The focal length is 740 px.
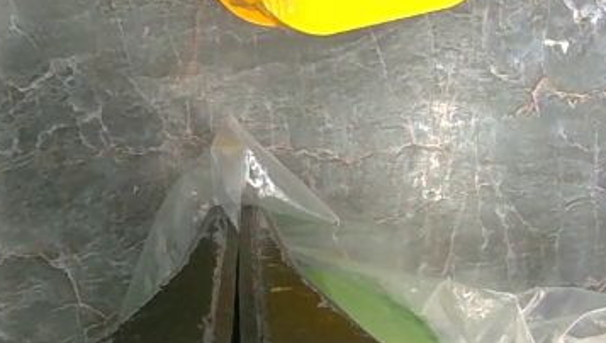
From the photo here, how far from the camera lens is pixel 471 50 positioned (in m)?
0.211

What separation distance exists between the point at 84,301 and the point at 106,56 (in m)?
0.062

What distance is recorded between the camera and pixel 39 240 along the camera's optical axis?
0.174 m

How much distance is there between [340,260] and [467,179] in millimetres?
46

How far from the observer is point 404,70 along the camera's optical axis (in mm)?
204

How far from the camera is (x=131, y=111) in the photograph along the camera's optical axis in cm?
17.6

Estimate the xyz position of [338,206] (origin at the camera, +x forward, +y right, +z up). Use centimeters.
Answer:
(20.6, 0.9, -0.9)

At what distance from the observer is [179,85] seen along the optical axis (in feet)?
0.587

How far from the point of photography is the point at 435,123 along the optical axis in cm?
21.2

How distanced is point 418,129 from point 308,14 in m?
0.067

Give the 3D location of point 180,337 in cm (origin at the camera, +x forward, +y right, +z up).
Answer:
(8.5, -1.4, -1.9)

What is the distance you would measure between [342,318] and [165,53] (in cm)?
10.3

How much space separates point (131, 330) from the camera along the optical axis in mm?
88

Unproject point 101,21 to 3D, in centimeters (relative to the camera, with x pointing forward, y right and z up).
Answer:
(16.7, -4.7, 3.5)

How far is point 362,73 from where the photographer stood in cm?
19.9

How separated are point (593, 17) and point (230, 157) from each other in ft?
0.397

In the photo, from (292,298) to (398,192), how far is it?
0.118 metres

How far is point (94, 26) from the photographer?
0.167 m
